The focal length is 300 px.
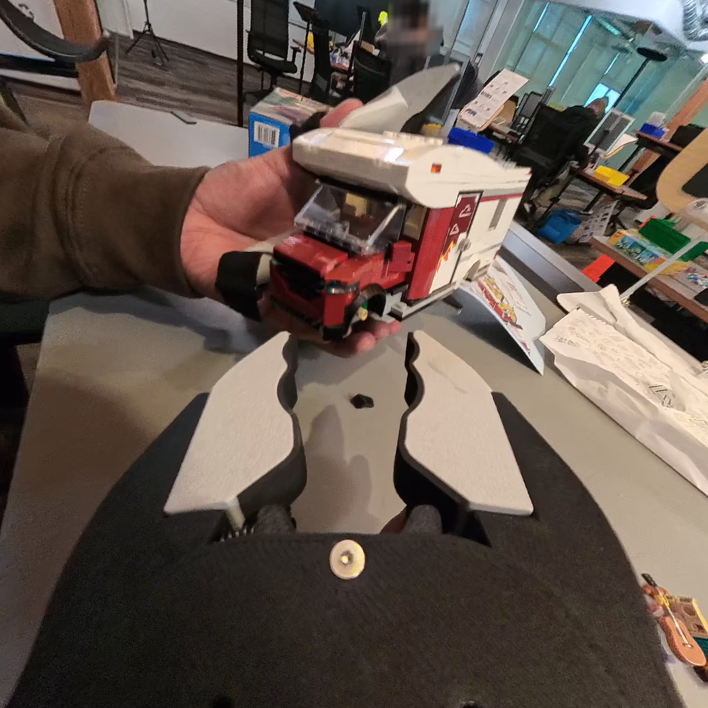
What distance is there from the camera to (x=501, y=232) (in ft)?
0.624

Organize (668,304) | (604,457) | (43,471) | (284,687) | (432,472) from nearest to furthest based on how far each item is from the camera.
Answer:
(284,687) → (432,472) → (43,471) → (604,457) → (668,304)

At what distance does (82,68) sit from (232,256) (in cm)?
297.6

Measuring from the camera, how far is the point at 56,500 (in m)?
0.144

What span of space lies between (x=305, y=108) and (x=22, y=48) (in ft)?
11.818

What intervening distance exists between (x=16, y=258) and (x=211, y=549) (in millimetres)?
243

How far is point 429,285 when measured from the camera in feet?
0.527

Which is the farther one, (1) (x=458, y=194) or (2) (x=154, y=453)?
(1) (x=458, y=194)

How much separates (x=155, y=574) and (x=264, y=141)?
19.87 inches

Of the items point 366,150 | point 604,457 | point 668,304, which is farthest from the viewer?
point 668,304

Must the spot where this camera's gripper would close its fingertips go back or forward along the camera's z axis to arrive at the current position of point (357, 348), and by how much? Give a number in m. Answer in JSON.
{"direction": "forward", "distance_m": 0.051}

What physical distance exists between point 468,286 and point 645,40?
8.365 meters

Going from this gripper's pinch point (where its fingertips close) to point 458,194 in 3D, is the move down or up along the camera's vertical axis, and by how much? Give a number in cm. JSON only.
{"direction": "up", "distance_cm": 6.1}

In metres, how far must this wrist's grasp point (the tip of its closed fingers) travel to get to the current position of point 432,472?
0.086

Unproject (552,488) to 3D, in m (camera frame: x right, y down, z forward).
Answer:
(0.043, 0.029, 0.065)

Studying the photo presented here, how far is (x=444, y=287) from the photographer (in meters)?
0.177

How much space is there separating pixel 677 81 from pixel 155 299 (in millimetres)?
8005

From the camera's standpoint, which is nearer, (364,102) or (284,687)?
(284,687)

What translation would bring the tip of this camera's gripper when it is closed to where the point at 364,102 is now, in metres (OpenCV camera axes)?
(0.071, -1.738, 1.918)

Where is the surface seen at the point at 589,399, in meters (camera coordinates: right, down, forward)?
(0.249, 0.049, 0.314)

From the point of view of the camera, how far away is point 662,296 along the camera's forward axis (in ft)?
4.480

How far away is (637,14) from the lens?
15.088 feet

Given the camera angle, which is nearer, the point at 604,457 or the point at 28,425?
the point at 28,425

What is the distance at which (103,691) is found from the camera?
3.7cm

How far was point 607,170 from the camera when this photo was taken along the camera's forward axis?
3.289m

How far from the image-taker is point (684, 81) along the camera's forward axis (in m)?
4.596

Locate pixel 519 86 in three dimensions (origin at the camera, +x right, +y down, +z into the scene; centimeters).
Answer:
(126.3, -204.1, 226.9)
